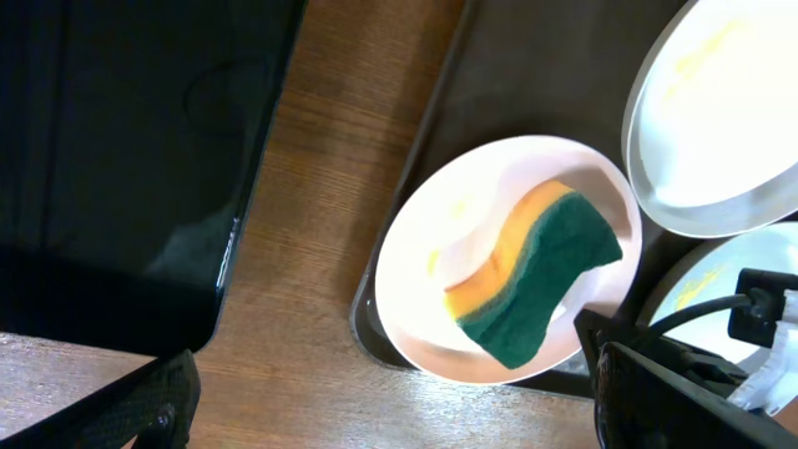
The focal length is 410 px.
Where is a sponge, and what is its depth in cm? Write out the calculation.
Position in the image: (557, 241)
Endpoints: (472, 340), (590, 206)
Apparent size = sqrt((590 - 472)**2 + (340 - 206)**2) = 179 px
True size ~ 11.2 cm
Depth = focal length * true size / apparent size = 410 * 11.2 / 179 = 25.7 cm
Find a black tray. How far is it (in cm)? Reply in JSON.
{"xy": [544, 60], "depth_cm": 24.3}
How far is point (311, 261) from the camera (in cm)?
26.5
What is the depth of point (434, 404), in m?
0.332
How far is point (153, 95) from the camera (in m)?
0.211
